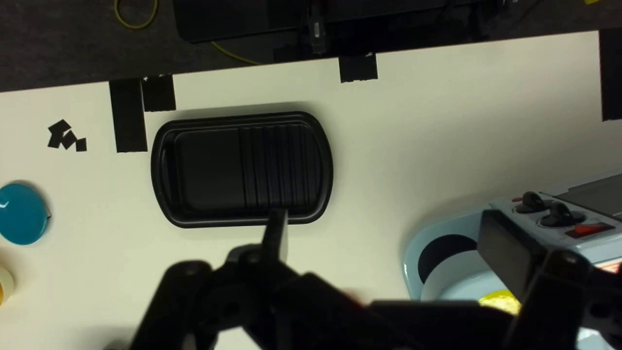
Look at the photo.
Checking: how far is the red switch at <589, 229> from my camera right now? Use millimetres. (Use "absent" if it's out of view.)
~300 millimeters

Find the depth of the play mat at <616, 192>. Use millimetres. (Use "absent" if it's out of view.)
absent

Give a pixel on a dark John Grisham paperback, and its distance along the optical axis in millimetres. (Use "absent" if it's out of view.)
absent

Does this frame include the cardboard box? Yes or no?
no

